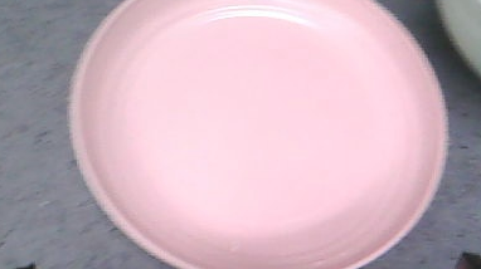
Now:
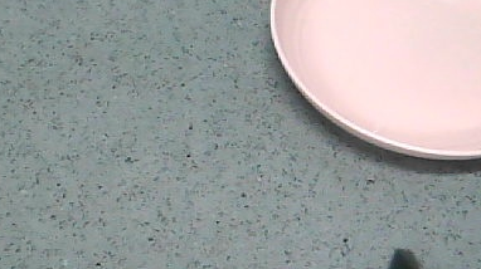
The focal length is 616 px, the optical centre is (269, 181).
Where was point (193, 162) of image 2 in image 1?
out of view
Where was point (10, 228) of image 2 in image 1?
out of view
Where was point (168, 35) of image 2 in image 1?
out of view
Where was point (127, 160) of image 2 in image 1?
out of view
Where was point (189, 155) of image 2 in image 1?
out of view
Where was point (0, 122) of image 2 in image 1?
out of view
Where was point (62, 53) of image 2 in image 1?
out of view
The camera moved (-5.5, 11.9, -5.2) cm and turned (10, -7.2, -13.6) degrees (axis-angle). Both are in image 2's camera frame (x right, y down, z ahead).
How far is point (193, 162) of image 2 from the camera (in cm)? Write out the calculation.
Same point in image 1: out of view, so can't triangulate
Depth by eye: about 34.9 cm
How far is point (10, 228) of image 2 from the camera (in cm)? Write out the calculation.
Same point in image 1: out of view, so can't triangulate
Depth by eye: about 32.1 cm
